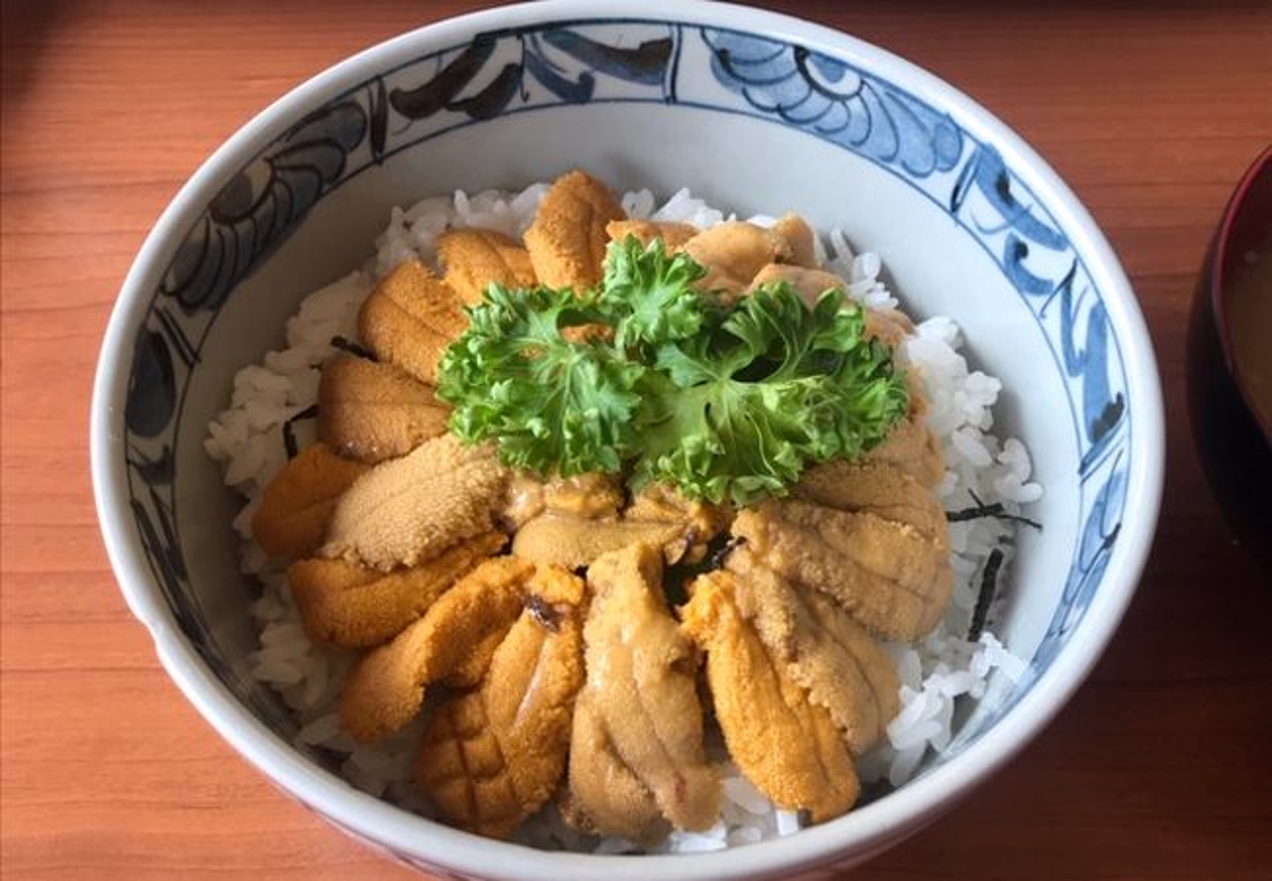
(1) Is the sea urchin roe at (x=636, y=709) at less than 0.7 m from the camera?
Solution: yes
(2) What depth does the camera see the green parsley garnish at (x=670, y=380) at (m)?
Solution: 0.276 m
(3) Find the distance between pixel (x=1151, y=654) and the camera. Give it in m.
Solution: 0.307 m
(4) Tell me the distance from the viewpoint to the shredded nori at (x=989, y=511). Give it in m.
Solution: 0.305 m
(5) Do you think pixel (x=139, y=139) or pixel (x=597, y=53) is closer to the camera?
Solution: pixel (x=597, y=53)
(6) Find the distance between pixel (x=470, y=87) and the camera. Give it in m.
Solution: 0.318 m
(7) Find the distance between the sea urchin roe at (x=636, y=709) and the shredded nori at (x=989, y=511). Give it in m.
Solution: 0.068 m
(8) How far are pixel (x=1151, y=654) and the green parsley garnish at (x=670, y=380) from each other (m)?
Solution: 0.088 m
